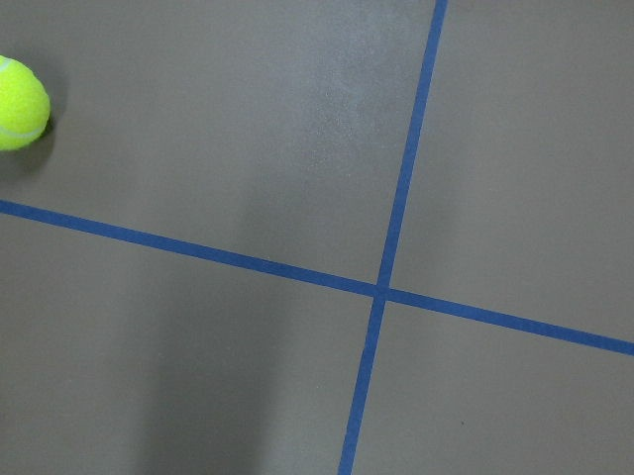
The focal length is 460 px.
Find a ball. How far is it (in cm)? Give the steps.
Position in the image: (19, 101)
Opposite edges: (25, 65), (25, 146)
Size in the image = 146 - 65 = 81 px
Real size ≈ 5.8 cm
Depth = focal length × real size / size in the image = 460 × 5.8 / 81 = 32.9 cm
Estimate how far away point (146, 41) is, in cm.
38.5
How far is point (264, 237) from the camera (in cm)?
36.7
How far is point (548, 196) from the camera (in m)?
0.382
